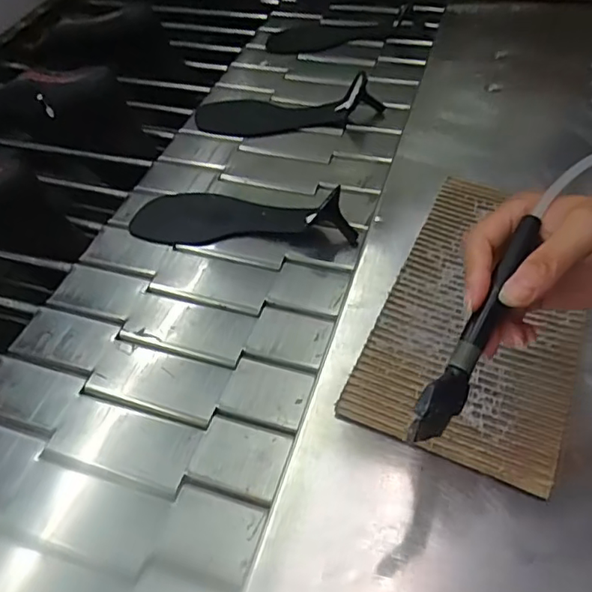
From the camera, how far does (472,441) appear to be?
1.402 feet

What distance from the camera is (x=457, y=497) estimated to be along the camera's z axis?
1.331ft

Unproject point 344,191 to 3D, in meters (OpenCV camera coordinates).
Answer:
(0.058, -0.126, 0.688)

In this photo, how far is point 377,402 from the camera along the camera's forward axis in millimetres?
454

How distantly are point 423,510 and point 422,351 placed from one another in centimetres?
13.5

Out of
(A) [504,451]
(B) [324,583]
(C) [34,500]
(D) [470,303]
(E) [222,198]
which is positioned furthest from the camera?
(E) [222,198]

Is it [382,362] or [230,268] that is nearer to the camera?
[382,362]

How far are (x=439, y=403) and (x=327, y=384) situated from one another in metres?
0.176

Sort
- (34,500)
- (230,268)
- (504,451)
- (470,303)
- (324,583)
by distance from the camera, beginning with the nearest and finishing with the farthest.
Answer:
(470,303), (324,583), (504,451), (34,500), (230,268)

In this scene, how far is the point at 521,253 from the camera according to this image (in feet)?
1.060

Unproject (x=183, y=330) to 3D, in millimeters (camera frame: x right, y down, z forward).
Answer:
(-112, 34, 566)

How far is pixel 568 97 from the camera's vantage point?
76.3 cm

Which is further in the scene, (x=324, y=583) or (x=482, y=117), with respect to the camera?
(x=482, y=117)

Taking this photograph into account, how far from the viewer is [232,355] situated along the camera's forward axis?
1.795ft

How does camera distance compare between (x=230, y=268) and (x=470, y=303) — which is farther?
(x=230, y=268)

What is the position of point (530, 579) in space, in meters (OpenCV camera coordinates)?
(0.152, 0.184, 0.375)

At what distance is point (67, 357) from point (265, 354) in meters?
0.192

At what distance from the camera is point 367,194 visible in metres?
0.686

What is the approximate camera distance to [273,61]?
0.925 m

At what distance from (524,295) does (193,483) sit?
300 mm

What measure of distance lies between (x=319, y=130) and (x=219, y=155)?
14.2 cm

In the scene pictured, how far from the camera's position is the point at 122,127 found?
30.44 inches

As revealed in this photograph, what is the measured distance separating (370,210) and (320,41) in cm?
41.5
